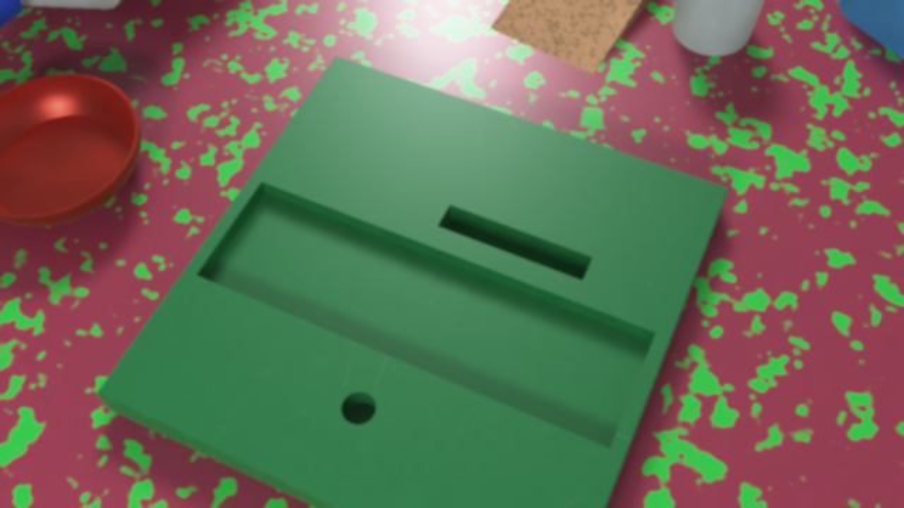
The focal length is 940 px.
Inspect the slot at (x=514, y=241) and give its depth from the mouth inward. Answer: 0.009 m
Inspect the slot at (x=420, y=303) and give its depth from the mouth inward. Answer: 0.007 m
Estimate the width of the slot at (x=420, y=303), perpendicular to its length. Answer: 0.042 m
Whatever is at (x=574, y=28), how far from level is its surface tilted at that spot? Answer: 10°
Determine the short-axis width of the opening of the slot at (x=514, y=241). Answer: 0.010 m
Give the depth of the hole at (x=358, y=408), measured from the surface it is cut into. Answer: 0.008 m
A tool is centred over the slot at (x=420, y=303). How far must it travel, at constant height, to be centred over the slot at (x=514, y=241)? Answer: 0.039 m
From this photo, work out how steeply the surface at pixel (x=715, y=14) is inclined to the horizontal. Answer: 89°
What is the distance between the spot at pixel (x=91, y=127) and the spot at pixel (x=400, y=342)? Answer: 0.153 m
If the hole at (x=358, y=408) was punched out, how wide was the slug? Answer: 0.011 m
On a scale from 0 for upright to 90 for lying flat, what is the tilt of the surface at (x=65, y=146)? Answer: 90°
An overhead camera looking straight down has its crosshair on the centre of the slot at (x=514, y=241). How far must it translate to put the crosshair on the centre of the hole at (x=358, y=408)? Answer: 0.077 m
